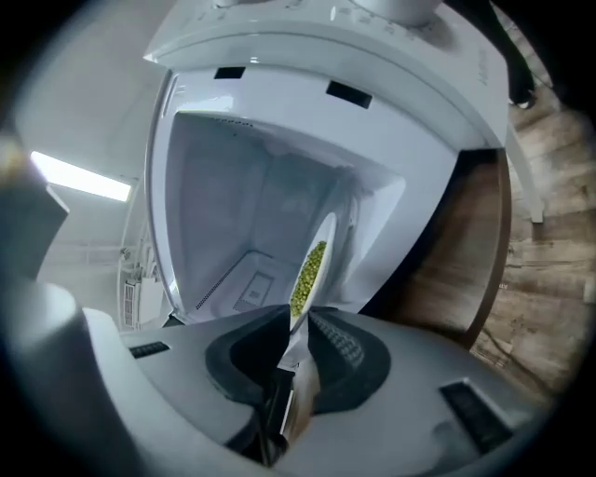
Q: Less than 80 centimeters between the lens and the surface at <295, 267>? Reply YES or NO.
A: YES
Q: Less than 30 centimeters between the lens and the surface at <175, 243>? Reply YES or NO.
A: YES
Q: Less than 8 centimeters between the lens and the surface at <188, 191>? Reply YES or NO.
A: NO
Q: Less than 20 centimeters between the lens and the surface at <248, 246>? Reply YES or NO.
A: NO
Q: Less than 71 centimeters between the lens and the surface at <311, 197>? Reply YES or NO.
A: YES
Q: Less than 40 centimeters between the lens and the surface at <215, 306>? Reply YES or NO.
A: YES
